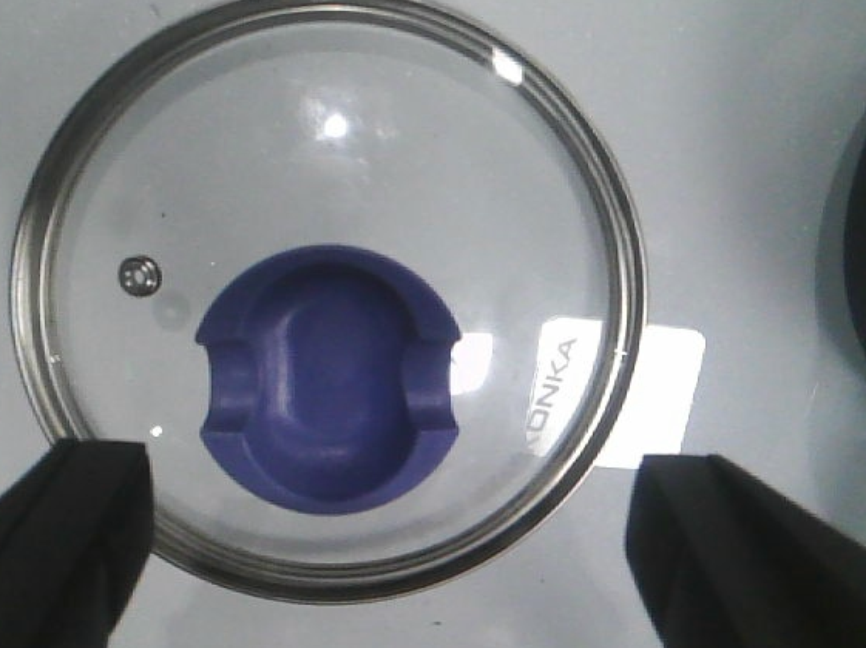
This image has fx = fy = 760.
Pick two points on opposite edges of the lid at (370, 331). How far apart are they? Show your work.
Actual size ≈ 17.6 cm
Endpoints: (117, 65), (545, 516)
Apparent size = √((545 - 117)² + (516 - 65)²) = 622 px
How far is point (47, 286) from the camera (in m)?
0.21
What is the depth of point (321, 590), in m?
0.23
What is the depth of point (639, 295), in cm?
22.0
